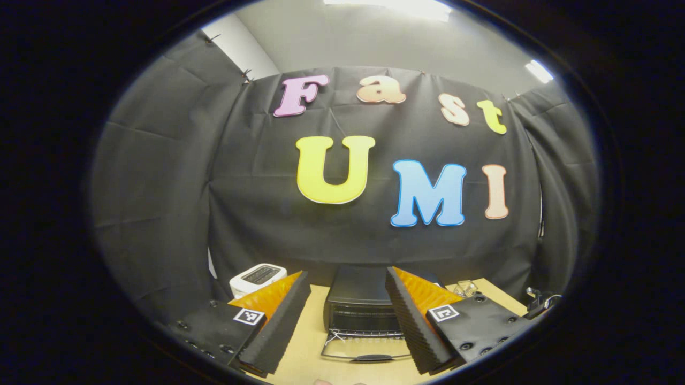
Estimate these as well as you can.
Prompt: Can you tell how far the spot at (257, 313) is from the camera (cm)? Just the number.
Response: 6.5

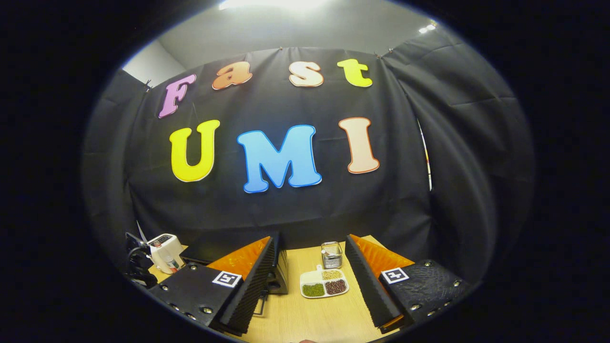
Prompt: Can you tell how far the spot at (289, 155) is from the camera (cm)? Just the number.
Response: 64.7

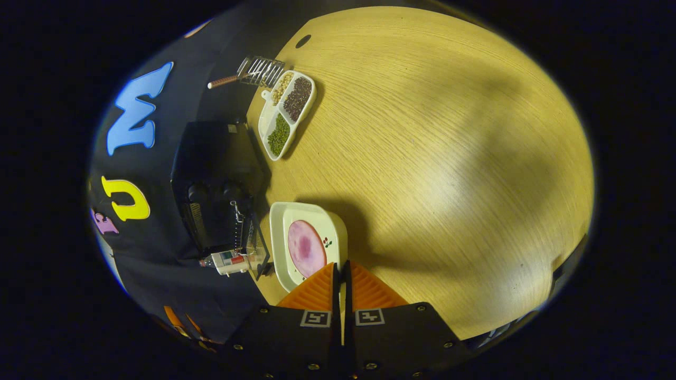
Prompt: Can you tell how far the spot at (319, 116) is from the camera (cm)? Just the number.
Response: 18.5

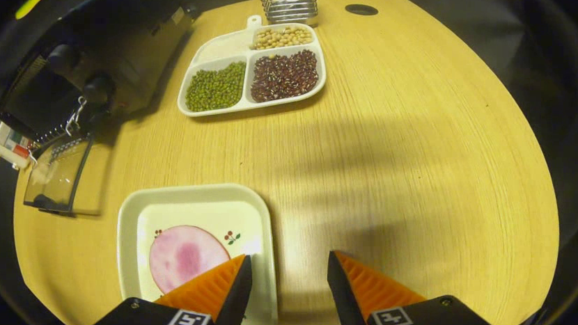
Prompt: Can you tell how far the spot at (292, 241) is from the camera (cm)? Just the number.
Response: 14.6

